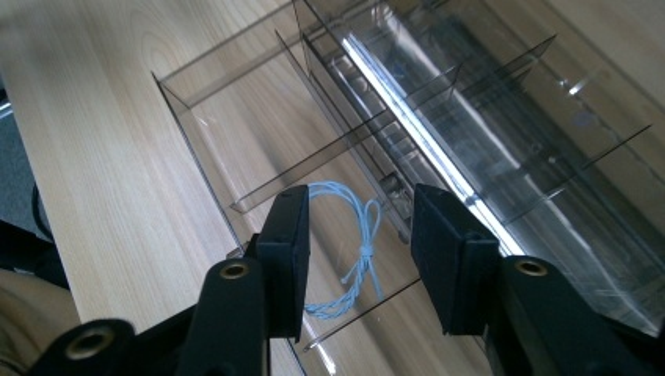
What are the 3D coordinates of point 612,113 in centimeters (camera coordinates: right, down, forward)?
(20.2, -5.3, 24.3)

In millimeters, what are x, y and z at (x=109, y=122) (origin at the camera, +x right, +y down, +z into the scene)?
(-183, -53, 278)

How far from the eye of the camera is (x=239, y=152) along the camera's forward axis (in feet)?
0.852

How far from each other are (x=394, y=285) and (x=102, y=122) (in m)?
0.264

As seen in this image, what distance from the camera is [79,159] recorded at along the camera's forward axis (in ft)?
0.888

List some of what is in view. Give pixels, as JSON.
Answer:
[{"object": "clear box", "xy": [195, 82]}, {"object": "cord", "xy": [366, 249]}]

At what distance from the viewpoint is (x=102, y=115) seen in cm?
28.1

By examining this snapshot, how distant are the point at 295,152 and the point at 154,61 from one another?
0.154m

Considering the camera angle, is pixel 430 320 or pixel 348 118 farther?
pixel 348 118

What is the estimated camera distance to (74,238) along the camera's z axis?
252 millimetres

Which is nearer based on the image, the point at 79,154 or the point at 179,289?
the point at 179,289

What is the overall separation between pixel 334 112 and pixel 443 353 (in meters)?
0.181

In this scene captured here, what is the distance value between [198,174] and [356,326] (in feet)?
0.519

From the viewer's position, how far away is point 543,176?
23.5 centimetres

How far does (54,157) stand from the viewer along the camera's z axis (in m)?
0.273

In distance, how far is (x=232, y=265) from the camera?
7.0cm

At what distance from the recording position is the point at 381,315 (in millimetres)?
218

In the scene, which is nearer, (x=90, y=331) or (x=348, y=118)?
(x=90, y=331)
